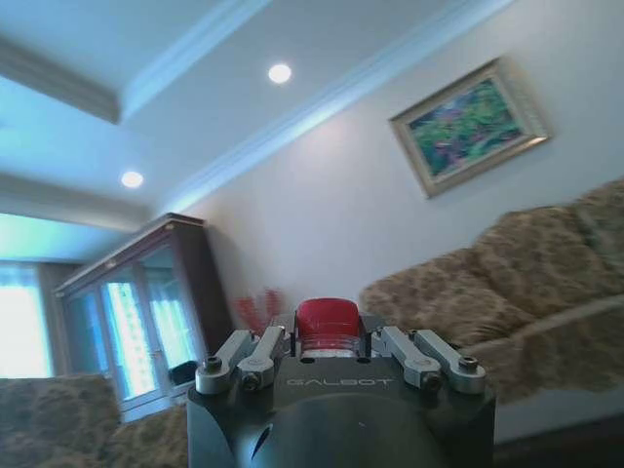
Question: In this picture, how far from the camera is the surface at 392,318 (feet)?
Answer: approx. 7.3 feet

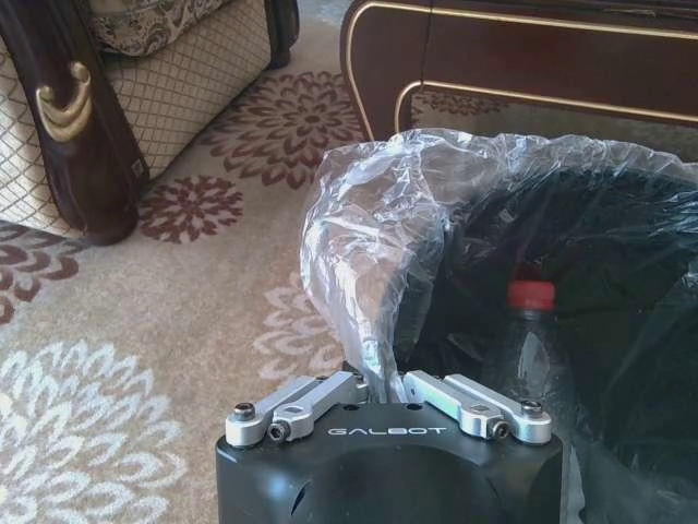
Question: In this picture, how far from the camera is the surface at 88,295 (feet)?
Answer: approx. 2.4 feet

